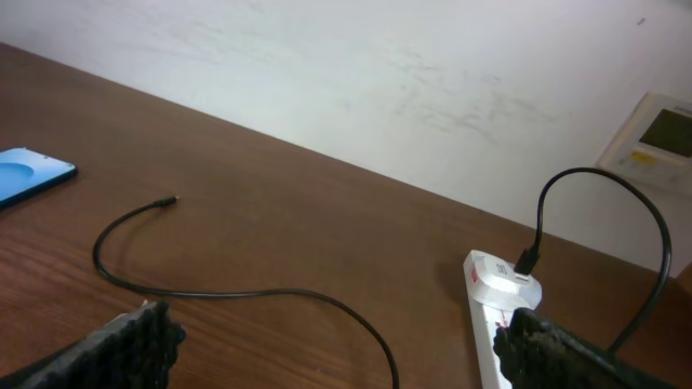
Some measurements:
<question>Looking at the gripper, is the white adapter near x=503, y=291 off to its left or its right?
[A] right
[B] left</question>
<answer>A</answer>
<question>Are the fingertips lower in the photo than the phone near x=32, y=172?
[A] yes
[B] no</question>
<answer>A</answer>
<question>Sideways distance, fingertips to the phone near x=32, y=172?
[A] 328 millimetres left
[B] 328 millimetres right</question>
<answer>A</answer>
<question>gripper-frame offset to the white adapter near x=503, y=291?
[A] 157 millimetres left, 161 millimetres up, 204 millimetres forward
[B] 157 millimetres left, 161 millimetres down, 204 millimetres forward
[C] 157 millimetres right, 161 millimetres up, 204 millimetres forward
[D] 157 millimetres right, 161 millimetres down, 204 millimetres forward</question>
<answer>D</answer>
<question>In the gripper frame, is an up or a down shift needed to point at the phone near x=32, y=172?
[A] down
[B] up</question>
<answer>A</answer>
